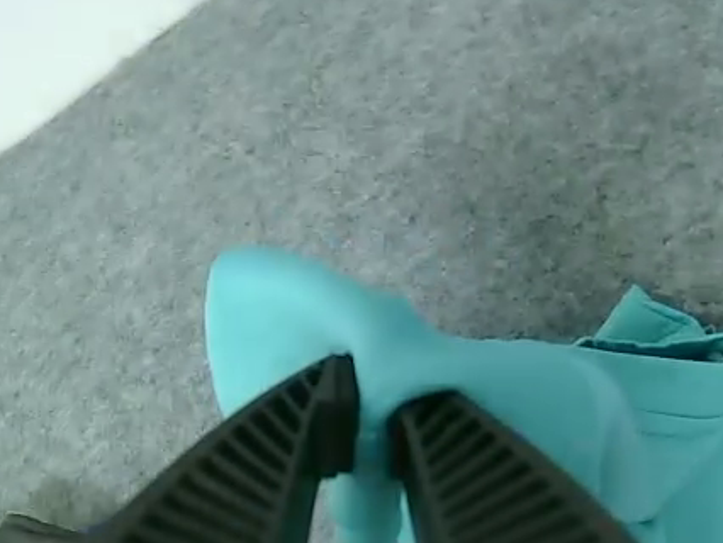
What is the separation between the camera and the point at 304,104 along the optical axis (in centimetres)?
33.5

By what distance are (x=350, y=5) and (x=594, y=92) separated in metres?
0.113

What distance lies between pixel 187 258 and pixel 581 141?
0.172m

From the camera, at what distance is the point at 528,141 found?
1.025 feet

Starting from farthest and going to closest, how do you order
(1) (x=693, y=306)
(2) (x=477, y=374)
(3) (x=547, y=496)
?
(1) (x=693, y=306), (2) (x=477, y=374), (3) (x=547, y=496)

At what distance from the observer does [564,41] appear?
314 mm

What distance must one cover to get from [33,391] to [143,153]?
4.45 inches

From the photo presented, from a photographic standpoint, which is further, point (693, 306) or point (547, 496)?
point (693, 306)

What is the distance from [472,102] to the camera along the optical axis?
31.9cm

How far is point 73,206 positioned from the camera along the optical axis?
13.70 inches

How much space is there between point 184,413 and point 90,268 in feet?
0.249

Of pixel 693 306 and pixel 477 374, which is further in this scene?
pixel 693 306

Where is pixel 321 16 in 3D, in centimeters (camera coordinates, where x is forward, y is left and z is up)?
(33.9, 1.8, 11.3)

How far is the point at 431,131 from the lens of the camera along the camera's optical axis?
322 millimetres

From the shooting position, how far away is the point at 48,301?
1.134 ft

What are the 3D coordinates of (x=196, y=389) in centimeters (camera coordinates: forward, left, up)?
(32.7, 6.9, -4.9)

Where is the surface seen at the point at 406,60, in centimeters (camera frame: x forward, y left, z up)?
(32.8, -1.9, 9.1)

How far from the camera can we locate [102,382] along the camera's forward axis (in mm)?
337

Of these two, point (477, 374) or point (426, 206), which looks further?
point (426, 206)

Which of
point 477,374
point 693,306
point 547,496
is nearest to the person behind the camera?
point 547,496

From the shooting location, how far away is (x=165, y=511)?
0.093 m

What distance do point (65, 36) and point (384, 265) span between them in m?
0.185

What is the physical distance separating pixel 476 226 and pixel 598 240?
0.048 metres
